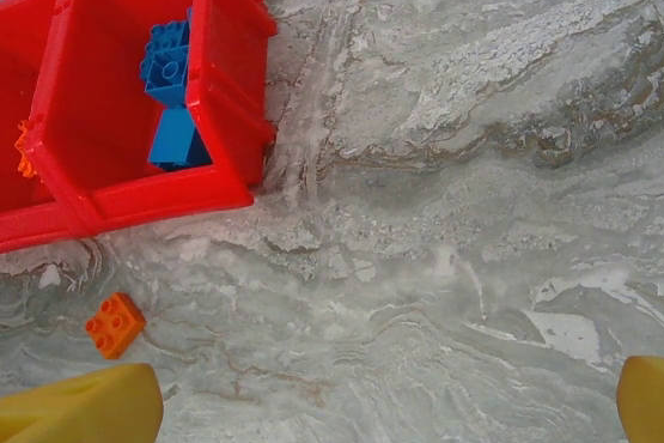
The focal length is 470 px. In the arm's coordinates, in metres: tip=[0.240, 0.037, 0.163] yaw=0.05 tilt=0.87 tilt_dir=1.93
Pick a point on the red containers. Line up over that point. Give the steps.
Red containers: at (226, 34)
Going straight down, the gripper lands at: (494, 385)
Gap right in the picture ~ -0.129 m
Gap up in the picture ~ 0.198 m
Picture right, in the arm's axes = (cos(yaw), sin(yaw)) = (cos(0.05), sin(0.05)) = (0.999, 0.050)
Picture up, in the arm's axes = (-sin(yaw), cos(yaw)) = (-0.050, 0.999)
Move = gap right * picture right + gap up * picture up = -0.129 * (0.999, 0.050) + 0.198 * (-0.050, 0.999) = (-0.139, 0.191) m
New position = tip + move = (0.240, 0.037) + (-0.139, 0.191) = (0.101, 0.228) m
Length of the move = sqrt((-0.139)**2 + 0.191**2) = 0.236 m
Already lined up (within 0.02 m)? 0.236 >= 0.02, so no
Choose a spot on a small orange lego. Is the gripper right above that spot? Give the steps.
Small orange lego: at (115, 322)
Going straight down, the gripper lands at: (494, 385)
Gap right in the picture ~ -0.236 m
Gap up in the picture ~ 0.041 m
Picture right, in the arm's axes = (cos(yaw), sin(yaw)) = (cos(0.05), sin(0.05)) = (0.999, 0.050)
Picture up, in the arm's axes = (-sin(yaw), cos(yaw)) = (-0.050, 0.999)
Move = gap right * picture right + gap up * picture up = -0.236 * (0.999, 0.050) + 0.041 * (-0.050, 0.999) = (-0.238, 0.029) m
New position = tip + move = (0.240, 0.037) + (-0.238, 0.029) = (0.002, 0.066) m
Length of the move = sqrt((-0.238)**2 + 0.029**2) = 0.240 m
Lined up (within 0.02 m)? 0.240 >= 0.02, so no
